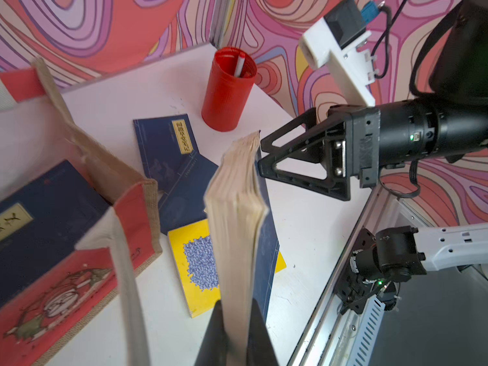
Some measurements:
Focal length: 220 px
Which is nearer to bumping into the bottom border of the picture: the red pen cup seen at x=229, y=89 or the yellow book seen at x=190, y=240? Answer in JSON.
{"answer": "the yellow book"}
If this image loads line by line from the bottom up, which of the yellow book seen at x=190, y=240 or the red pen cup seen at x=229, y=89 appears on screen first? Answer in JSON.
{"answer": "the yellow book"}
